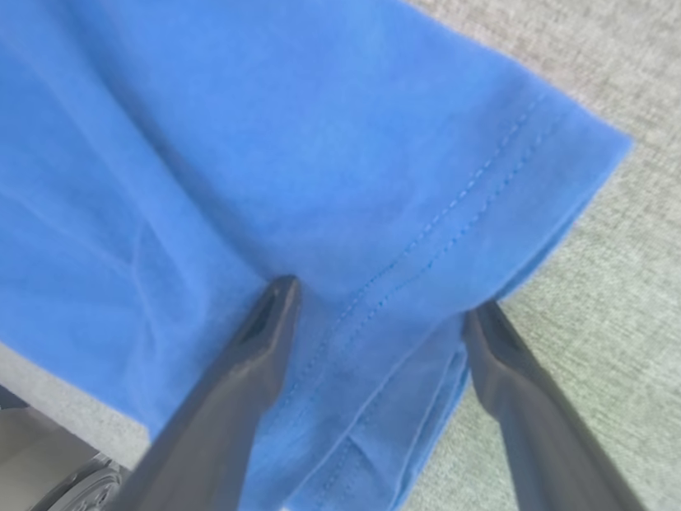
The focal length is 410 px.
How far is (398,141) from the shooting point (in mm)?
89

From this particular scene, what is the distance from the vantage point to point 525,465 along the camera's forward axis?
67mm

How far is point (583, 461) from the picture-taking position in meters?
0.06

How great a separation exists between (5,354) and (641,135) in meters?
0.22

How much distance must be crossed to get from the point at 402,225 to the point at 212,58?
0.191 ft

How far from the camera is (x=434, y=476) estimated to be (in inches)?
4.28

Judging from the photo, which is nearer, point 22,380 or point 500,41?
point 500,41

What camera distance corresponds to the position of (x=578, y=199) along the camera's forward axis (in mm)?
82

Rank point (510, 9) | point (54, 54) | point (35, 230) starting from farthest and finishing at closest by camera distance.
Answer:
point (35, 230) > point (54, 54) > point (510, 9)

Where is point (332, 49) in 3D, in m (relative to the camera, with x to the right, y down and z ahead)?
(-0.002, -0.044, 0.087)

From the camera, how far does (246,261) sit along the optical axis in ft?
0.35

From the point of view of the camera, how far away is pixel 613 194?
8.2 cm

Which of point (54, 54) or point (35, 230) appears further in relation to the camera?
point (35, 230)

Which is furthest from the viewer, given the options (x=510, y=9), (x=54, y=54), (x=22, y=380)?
(x=22, y=380)

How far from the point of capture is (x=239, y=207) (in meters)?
0.10

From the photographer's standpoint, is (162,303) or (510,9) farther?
(162,303)

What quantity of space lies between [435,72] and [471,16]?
13 mm

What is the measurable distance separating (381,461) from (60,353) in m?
0.11

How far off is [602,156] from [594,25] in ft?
0.08

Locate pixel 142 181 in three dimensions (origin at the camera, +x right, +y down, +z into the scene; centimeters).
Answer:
(-5.0, -1.9, 10.6)

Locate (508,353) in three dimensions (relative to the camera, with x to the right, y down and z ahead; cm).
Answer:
(3.3, 1.9, 7.8)

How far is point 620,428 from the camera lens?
3.63 inches

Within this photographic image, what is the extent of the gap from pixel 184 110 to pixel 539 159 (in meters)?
0.08
